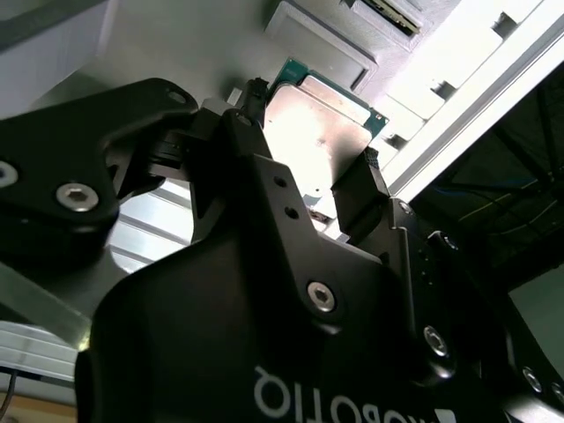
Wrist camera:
Query: For this photo, is the cpu at 321,131 or the spot at 340,378 closer to the camera?
A. the cpu at 321,131 B. the spot at 340,378
Result: B
Query: Distance of the spot at 121,136 from the lens?
A. 11 mm B. 43 mm C. 22 mm D. 84 mm
Result: D
Query: From this vantage point, how far off is the spot at 387,64?
A. 395 mm B. 183 mm C. 84 mm
Result: B
Query: Along the viewing direction, how far away is the spot at 385,166?
A. 631 mm B. 386 mm C. 236 mm D. 1032 mm
Result: C
Query: I need to know if the spot at 215,63 is closer than 130 mm to the camera.
A. Yes B. No
Result: B
Query: What depth would a depth sensor at the camera report for the spot at 506,250?
A. 1458 mm B. 744 mm
Result: A
Query: Estimate, in the real 3D scene, the distance from the cpu at 321,131 to the spot at 215,63.
A. 331 mm B. 676 mm C. 80 mm D. 162 mm
Result: C
